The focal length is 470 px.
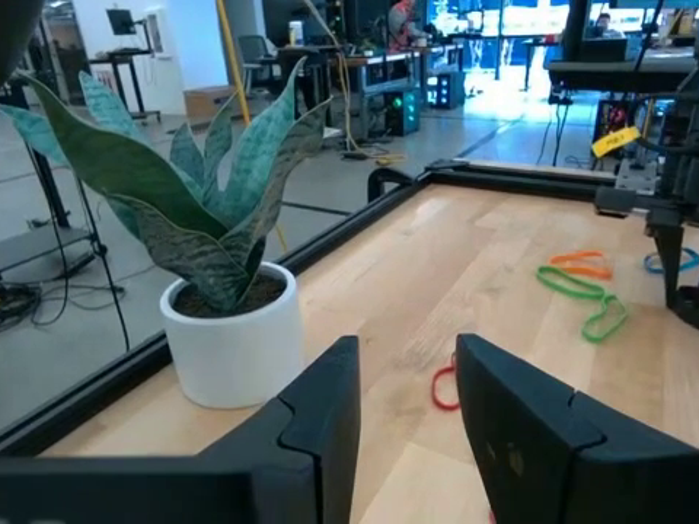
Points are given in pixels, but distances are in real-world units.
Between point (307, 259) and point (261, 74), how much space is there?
4541mm

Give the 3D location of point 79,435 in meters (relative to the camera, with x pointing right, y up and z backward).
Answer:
(-0.181, -0.117, -0.317)

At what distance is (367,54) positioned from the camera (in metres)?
4.21

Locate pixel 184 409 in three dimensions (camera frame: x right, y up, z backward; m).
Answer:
(-0.117, -0.105, -0.337)

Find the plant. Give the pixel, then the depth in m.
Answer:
(204, 219), 0.285 m

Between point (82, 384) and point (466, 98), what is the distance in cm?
508.5

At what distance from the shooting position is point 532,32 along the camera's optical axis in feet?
14.43

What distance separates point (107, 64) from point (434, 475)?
5.09 metres

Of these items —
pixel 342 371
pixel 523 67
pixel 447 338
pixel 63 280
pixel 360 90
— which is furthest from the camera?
pixel 523 67

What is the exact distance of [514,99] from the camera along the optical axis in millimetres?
4678

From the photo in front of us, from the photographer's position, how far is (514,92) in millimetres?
4678

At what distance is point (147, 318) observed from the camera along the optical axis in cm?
206.2

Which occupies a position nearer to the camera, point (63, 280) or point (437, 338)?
point (437, 338)

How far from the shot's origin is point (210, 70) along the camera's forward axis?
516.4 centimetres

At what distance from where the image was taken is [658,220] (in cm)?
39.1

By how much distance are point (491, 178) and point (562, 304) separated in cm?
36.1

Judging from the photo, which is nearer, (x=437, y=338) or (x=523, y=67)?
(x=437, y=338)

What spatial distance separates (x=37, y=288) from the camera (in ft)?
7.66
